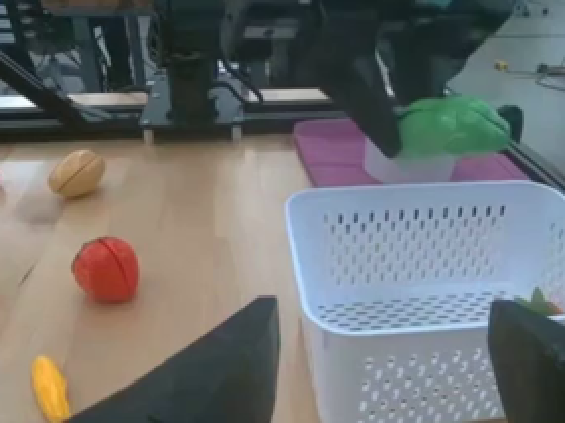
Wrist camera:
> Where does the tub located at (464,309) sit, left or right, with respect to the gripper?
Right
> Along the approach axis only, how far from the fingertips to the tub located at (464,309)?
Roughly 26.0 cm
